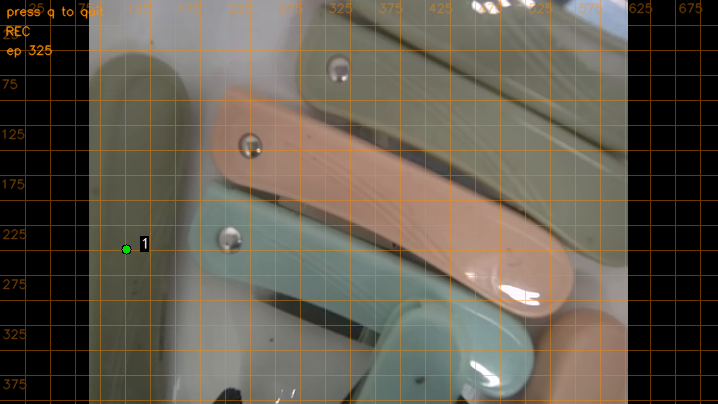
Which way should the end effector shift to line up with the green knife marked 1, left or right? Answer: Left.
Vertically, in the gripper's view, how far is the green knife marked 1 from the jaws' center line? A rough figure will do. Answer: 45 millimetres up.
